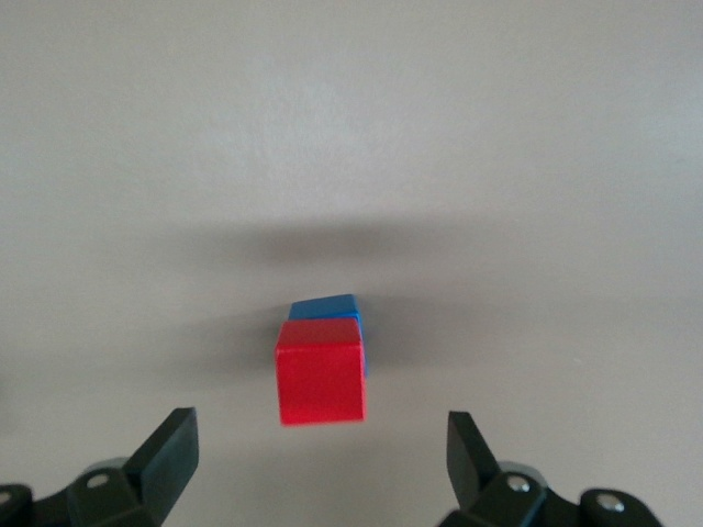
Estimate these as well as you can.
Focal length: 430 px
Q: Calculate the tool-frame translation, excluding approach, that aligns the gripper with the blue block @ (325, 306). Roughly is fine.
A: The offset is 9 mm left and 13 mm up.
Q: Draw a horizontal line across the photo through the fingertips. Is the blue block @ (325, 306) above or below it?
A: In the photo, the blue block @ (325, 306) is above the fingertips.
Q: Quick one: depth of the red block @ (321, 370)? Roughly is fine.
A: 240 mm.
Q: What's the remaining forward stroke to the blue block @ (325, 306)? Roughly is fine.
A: Approximately 147 mm.
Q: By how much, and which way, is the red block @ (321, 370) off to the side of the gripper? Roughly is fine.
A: About 7 mm left, I think.
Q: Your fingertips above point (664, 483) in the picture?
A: Yes.
